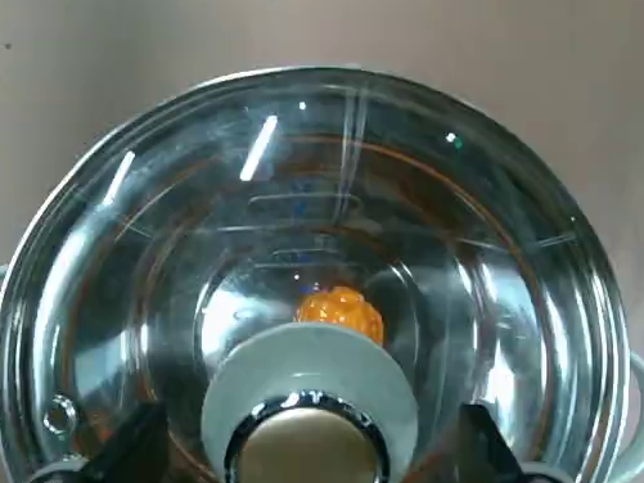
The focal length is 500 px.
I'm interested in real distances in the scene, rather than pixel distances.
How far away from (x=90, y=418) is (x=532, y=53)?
0.33m

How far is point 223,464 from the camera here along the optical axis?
0.13m

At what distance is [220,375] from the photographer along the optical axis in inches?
5.99

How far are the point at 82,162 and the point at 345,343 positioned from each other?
0.12 meters

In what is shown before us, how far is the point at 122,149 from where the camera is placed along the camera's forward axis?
18.9 cm

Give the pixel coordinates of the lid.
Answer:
(316,194)

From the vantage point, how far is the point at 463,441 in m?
0.13

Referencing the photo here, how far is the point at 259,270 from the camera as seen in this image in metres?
0.25

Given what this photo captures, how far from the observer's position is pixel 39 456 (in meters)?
0.20

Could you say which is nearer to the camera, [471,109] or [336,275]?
[471,109]

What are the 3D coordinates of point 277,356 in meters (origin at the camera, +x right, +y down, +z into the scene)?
(-0.013, 0.033, 0.144)

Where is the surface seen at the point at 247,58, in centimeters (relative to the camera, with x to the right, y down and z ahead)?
(-4.7, -11.6, 32.1)

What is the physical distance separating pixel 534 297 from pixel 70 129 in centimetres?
29.0

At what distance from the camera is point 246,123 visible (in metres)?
0.20

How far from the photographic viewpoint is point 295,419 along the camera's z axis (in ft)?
0.42

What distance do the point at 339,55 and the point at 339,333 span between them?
8.86 inches

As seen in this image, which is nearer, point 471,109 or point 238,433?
point 238,433

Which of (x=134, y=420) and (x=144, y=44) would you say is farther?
(x=144, y=44)
